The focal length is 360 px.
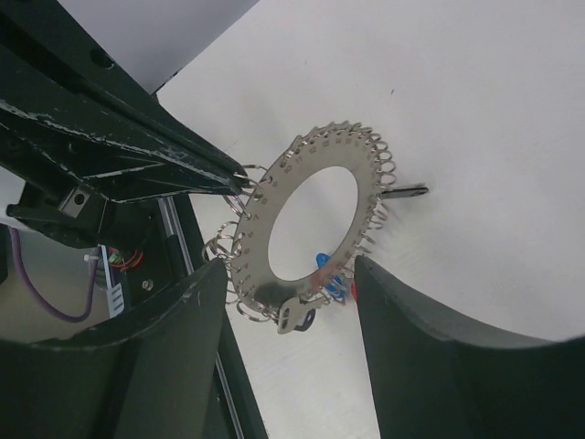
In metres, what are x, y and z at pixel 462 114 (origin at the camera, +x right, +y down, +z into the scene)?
(0.157, -0.101, 0.328)

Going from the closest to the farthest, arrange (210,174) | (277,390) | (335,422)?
1. (210,174)
2. (335,422)
3. (277,390)

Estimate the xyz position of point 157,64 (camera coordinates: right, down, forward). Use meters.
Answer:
(-0.242, -0.284, 0.629)

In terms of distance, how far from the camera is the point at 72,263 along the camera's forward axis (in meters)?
0.540

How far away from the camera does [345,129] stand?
19.9 centimetres

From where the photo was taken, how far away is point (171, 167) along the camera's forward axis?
0.174 m

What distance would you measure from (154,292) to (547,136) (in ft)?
1.406

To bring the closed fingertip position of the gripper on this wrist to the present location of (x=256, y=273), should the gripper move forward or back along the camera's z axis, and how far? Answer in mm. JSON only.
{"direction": "forward", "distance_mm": 54}

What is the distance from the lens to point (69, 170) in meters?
0.171

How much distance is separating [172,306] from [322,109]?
35.7cm

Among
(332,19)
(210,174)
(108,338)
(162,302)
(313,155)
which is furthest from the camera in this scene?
(332,19)

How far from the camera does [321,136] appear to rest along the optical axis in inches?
7.56

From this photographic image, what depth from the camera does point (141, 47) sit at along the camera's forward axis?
1.952 feet

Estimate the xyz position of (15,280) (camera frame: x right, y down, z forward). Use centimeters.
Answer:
(-46.0, 9.3, 58.5)

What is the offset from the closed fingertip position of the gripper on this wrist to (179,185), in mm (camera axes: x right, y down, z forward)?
(-57, -38, 33)

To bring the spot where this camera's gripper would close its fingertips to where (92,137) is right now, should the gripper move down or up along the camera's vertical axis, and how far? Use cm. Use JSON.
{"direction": "up", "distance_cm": 5.4}

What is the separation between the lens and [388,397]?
10.0cm

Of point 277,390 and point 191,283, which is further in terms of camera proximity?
point 277,390

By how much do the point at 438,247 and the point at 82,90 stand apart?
27.2 centimetres

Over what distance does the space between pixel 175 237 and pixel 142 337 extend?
15.78 inches

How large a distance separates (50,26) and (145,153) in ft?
0.192

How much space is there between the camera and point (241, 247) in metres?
0.189

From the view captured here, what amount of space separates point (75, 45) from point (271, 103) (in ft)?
1.051

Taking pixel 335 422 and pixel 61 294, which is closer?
pixel 335 422

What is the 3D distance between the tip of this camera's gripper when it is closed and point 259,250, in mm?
52

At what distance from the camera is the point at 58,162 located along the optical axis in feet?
0.544

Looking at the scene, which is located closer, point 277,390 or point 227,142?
point 277,390
